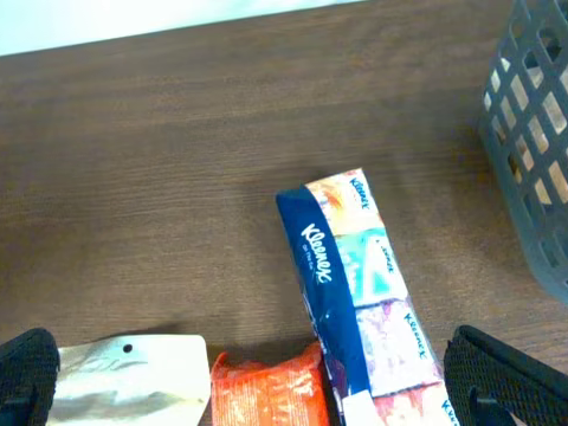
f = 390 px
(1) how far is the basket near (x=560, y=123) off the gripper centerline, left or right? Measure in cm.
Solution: 18.4 cm right
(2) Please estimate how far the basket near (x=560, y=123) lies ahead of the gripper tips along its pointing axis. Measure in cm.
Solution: around 16.5 cm
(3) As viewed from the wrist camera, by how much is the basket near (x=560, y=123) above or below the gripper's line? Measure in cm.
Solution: 1.9 cm up
